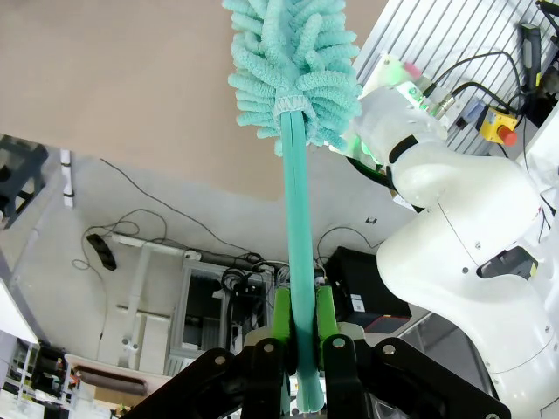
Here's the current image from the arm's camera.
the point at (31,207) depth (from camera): 63.7 in
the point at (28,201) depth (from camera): 55.6 in
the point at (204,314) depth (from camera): 72.6 in
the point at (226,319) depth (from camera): 70.9 in
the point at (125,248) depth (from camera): 75.4 in
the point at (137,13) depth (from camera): 13.3 in
